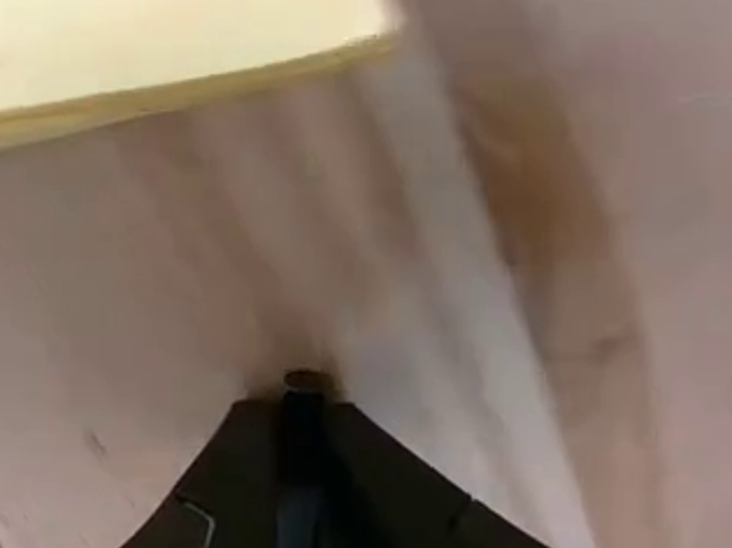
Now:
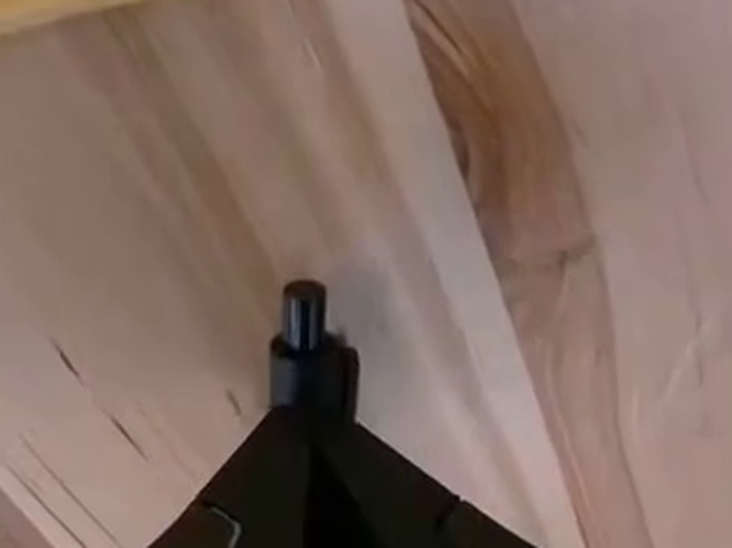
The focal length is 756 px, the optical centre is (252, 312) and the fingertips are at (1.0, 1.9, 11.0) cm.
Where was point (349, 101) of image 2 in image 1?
[392, 195]
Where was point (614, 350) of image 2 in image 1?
[655, 435]
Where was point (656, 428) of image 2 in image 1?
[699, 511]
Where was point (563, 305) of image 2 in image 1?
[604, 393]
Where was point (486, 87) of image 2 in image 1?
[531, 181]
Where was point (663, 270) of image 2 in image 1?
[707, 356]
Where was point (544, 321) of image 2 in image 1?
[584, 408]
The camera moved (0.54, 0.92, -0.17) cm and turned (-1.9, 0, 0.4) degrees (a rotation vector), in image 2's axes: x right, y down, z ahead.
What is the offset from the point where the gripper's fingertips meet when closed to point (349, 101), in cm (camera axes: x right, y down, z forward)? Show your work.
In image 1: (392, 195)
Lens distortion: small
Without the rotation = (392, 195) rotated by (1.9, 0, -0.4) degrees = (392, 168)
Parallax in y = 168 - 101 = 67 px
Pixels from centre = 168 - 312 = -144 px
Depth = (focal length * move down - pixels from centre * move ahead) / parallax = (756 * 0.92 - (-144) * (-0.17)) / 67 = (695.52 - 24.48) / 67 = 671.04 / 67 = 10.0 cm
Right of the camera = (x - centre x) * depth / focal length = (349 - 252) * 10.0 / 756 = 1.3 cm
Down from the camera = (y - centre y) * depth / focal length = (101 - 312) * 10.0 / 756 = -2.8 cm
From the fingertips = (right, down, depth) - fingertips = (1.3, -2.8, 10.0) - (1.0, 1.9, 11.0) = (0.3, -4.7, -1.0) cm
Between the fingers? no
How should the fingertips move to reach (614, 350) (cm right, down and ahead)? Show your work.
In image 1: (655, 435)
Lens distortion: small
Without the rotation = (655, 435) rotated by (1.9, 0, -0.4) degrees = (654, 407)
Parallax in y = 407 - 350 = 57 px
Pixels from centre = 407 - 312 = 95 px
Depth = (focal length * move down - pixels from centre * move ahead) / parallax = (756 * 0.92 - 95 * (-0.17)) / 57 = (695.52 - (-16.15)) / 57 = 711.67 / 57 = 12.5 cm
Right of the camera = (x - centre x) * depth / focal length = (614 - 252) * 12.5 / 756 = 6.0 cm
Down from the camera = (y - centre y) * depth / focal length = (350 - 312) * 12.5 / 756 = 0.6 cm
From the fingertips = (right, down, depth) - fingertips = (6.0, 0.6, 12.5) - (1.0, 1.9, 11.0) = (5.0, -1.3, 1.5) cm
Between the fingers? no
